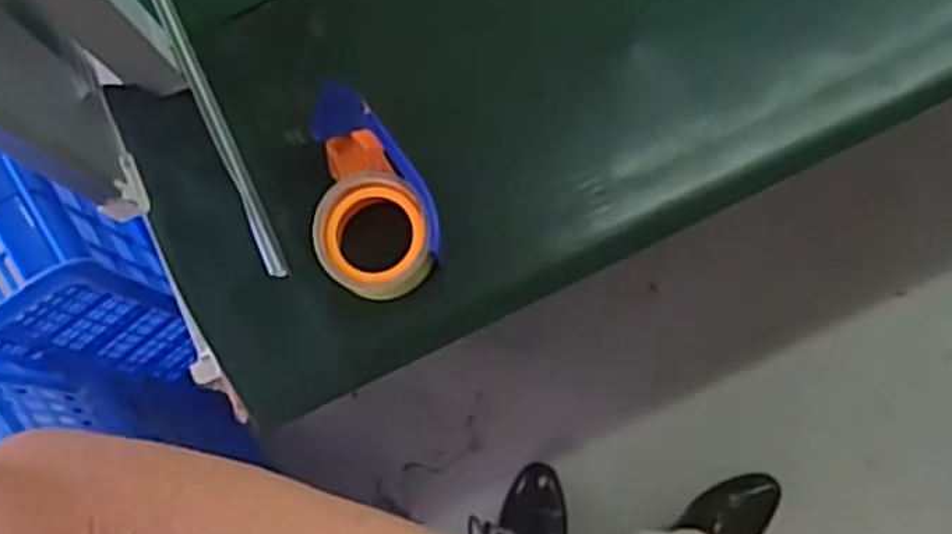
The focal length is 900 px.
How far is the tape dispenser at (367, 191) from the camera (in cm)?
66.1
